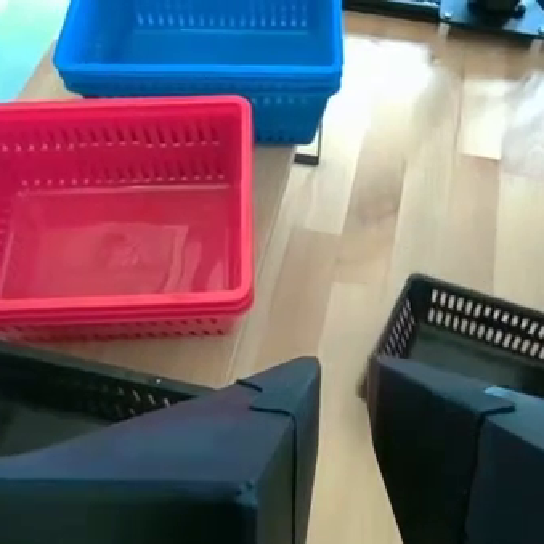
For the fingers to line up with the black basket seen at column 456, row 329, the hand should shift 0.129 meters right.
Looking down the gripper's axis, the fingertips are behind the black basket seen at column 456, row 329 by 0.318 meters.
